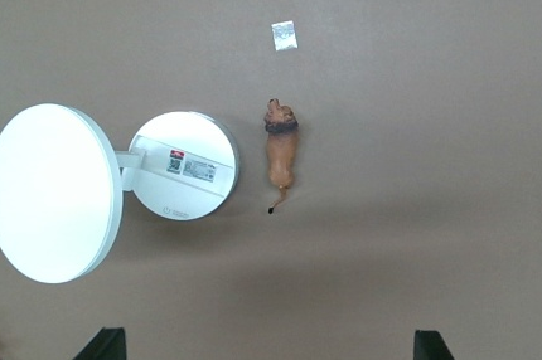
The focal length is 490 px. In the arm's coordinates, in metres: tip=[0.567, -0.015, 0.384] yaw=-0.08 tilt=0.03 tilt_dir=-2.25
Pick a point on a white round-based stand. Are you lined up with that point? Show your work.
White round-based stand: pixel (59, 179)
Where the gripper would land: (300, 171)
Error right in the image ≈ -0.146 m
Error up in the image ≈ 0.032 m
Image right, in the arm's axes = (cos(yaw), sin(yaw)) = (cos(-0.08), sin(-0.08)) = (0.997, -0.080)
Image up, in the arm's axes = (-sin(yaw), cos(yaw)) = (0.080, 0.997)
Move = error right × image right + error up × image up = -0.146 × (0.997, -0.080) + 0.032 × (0.080, 0.997) = (-0.143, 0.044) m
Goal = tip + move = (0.567, -0.015) + (-0.143, 0.044) = (0.424, 0.029) m
Distance to move = √((-0.143)² + 0.044²) = 0.150 m
Lined up (within 0.02 m)? 0.150 ≥ 0.02, so no
